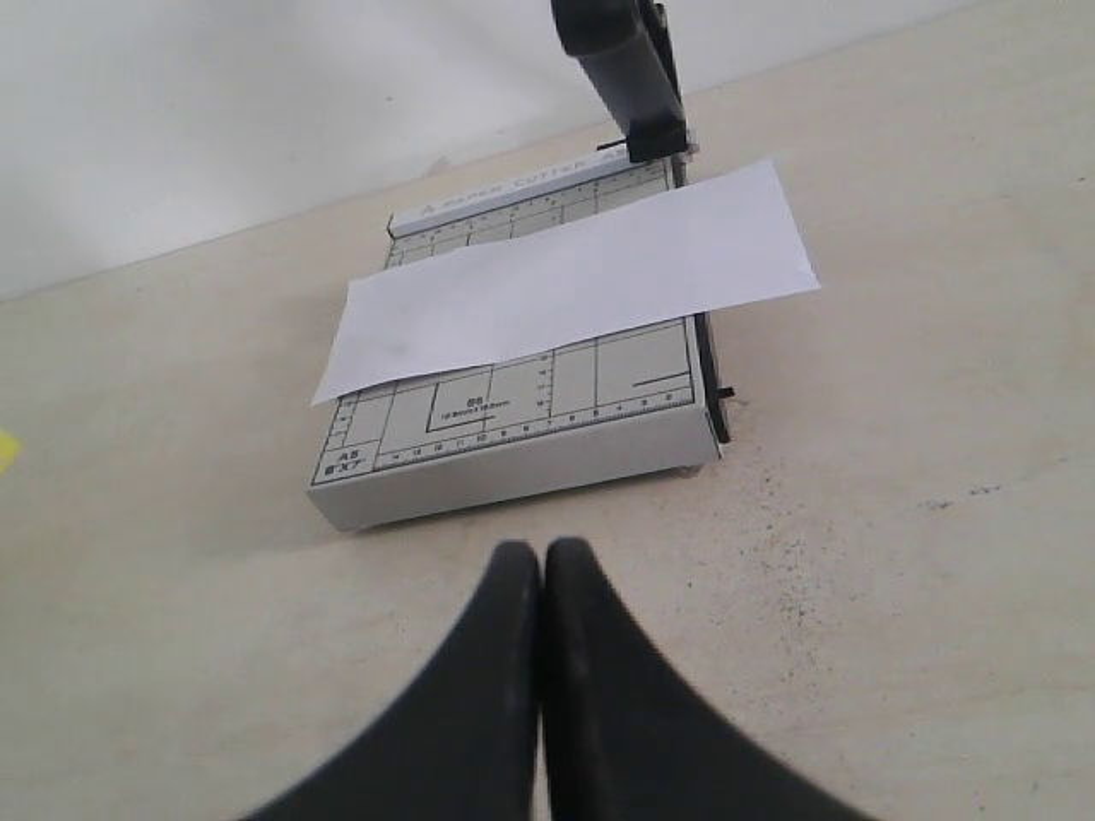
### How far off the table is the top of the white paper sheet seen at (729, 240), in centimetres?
Around 4.8 cm

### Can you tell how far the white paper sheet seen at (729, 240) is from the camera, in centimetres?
Around 38.4 cm

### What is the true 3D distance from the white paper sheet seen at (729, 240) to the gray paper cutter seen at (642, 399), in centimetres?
Around 9.7 cm

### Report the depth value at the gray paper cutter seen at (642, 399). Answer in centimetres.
Around 33.6 cm

